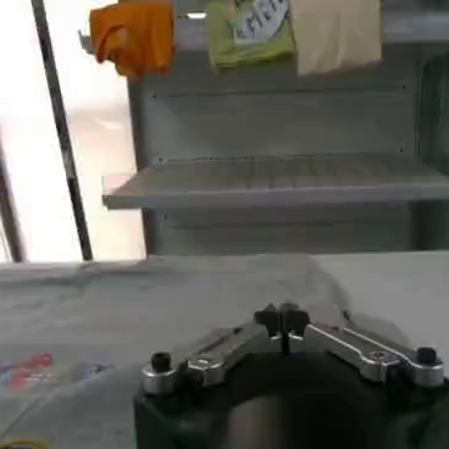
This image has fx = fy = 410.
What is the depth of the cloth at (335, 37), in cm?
89.1
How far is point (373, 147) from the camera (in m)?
1.319
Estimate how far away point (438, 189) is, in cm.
99.4
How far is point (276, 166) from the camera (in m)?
1.201
